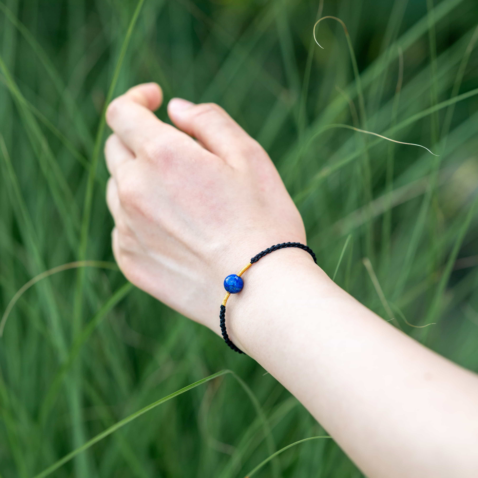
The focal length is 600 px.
Q: distance from camera to the bracelet near column 239, row 283?
Options: 910 mm | 502 mm | 277 mm
A: 277 mm
Q: What depth would a depth sensor at the camera report for pixel column 427, row 385?
Options: 380 mm | 125 mm | 218 mm | 662 mm
A: 218 mm
Q: What's the depth of pixel column 214, row 176 in this frame?
Options: 304 mm | 669 mm
A: 304 mm
